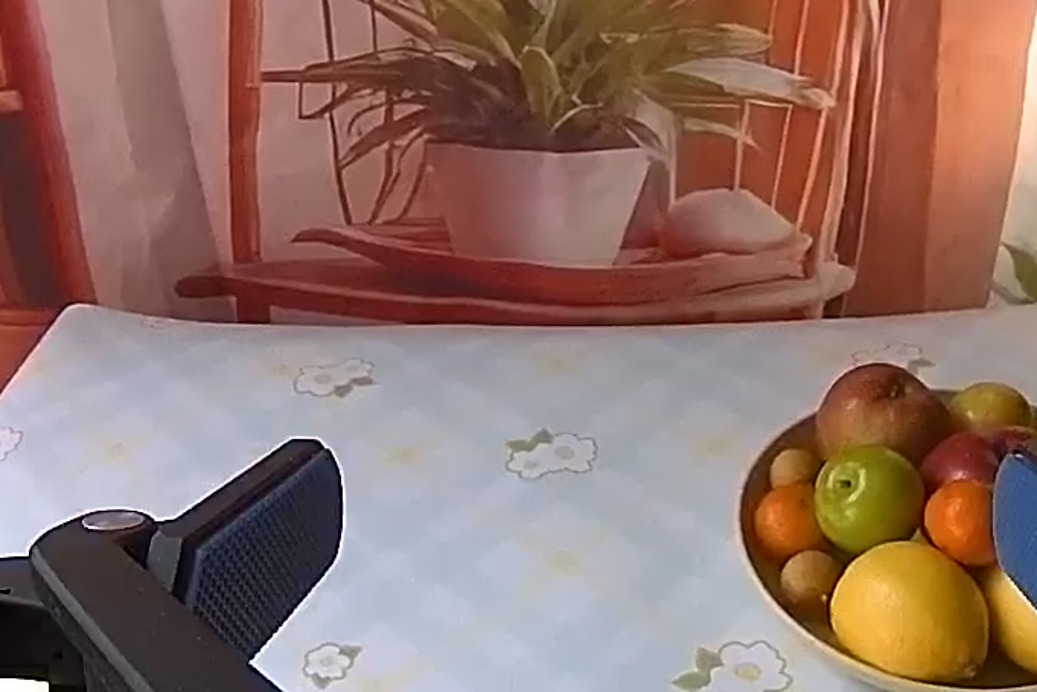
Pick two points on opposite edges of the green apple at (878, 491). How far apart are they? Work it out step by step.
Real size ≈ 4.5 cm
Edge pixels: (813, 512), (920, 479)
Size in pixels = √((920 - 813)² + (512 - 479)²) = 112 px
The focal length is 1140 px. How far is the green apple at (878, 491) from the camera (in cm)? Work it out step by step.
Depth = focal length · real size / size in pixels = 1140 · 4.5 / 112 = 45.8 cm
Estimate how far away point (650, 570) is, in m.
0.475
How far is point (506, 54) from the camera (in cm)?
68.6
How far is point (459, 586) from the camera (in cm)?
46.1
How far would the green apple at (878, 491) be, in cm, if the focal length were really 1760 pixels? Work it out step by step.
Depth = focal length · real size / size in pixels = 1760 · 4.5 / 112 = 70.7 cm
